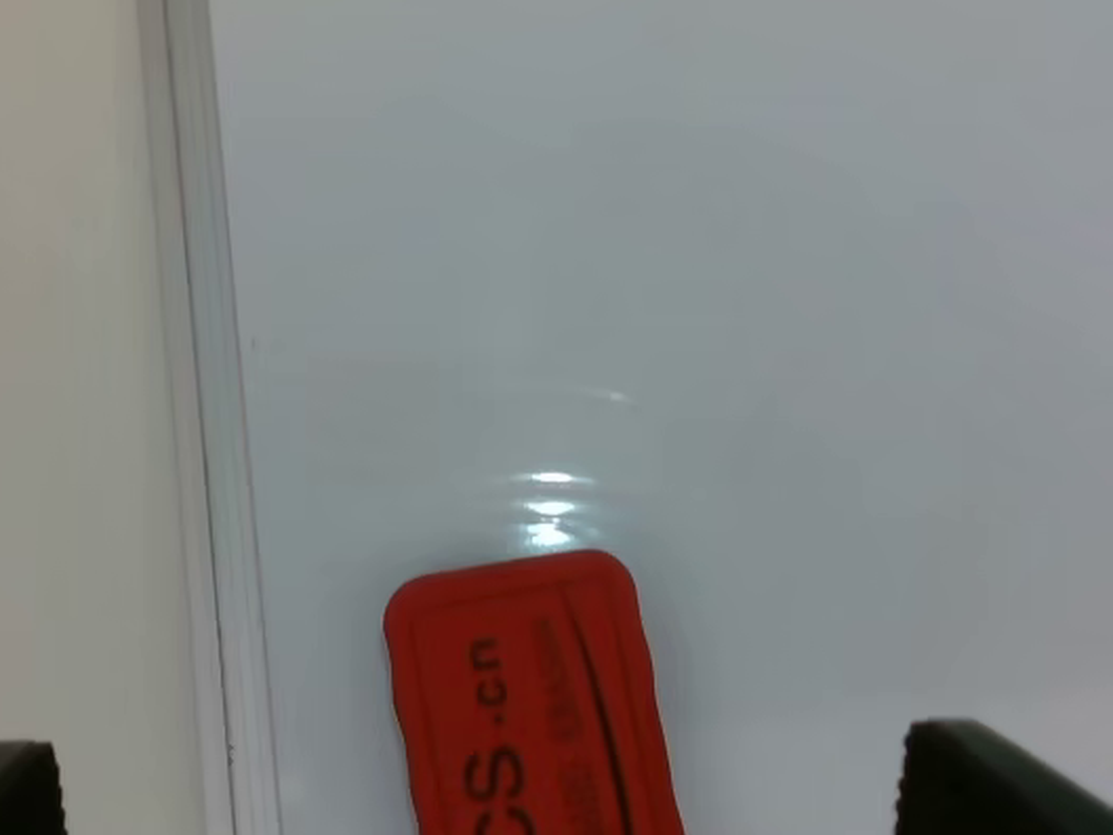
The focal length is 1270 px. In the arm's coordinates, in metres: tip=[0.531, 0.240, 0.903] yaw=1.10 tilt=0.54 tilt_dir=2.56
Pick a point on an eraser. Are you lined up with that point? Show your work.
Eraser: pixel (545, 766)
Spot straight below the gripper: (418, 697)
Gap right in the image ≈ 0.026 m
Gap up in the image ≈ -0.014 m
Image right, in the arm's axes = (cos(yaw), sin(yaw)) = (cos(1.10), sin(1.10)) = (0.454, 0.891)
Image up, in the arm's axes = (-sin(yaw), cos(yaw)) = (-0.891, 0.454)
Move = gap right × image right + gap up × image up = 0.026 × (0.454, 0.891) + (-0.014) × (-0.891, 0.454) = (0.024, 0.017) m
Goal = tip + move = (0.531, 0.240) + (0.024, 0.017) = (0.555, 0.257) m
Length of the move = √(0.024² + 0.017²) = 0.029 m
Lined up (within 0.02 m)? 0.029 ≥ 0.02, so no
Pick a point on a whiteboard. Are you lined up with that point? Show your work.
Whiteboard: pixel (649, 261)
Spot straight below the gripper: (418, 697)
Gap right in the image ≈ 0.055 m
Gap up in the image ≈ 0.101 m
Image right, in the arm's axes = (cos(yaw), sin(yaw)) = (cos(1.10), sin(1.10)) = (0.454, 0.891)
Image up, in the arm's axes = (-sin(yaw), cos(yaw)) = (-0.891, 0.454)
Move = gap right × image right + gap up × image up = 0.055 × (0.454, 0.891) + 0.101 × (-0.891, 0.454) = (-0.065, 0.095) m
Goal = tip + move = (0.531, 0.240) + (-0.065, 0.095) = (0.466, 0.335) m
Length of the move = √((-0.065)² + 0.095²) = 0.115 m
Lined up (within 0.02 m)? 0.115 ≥ 0.02, so no
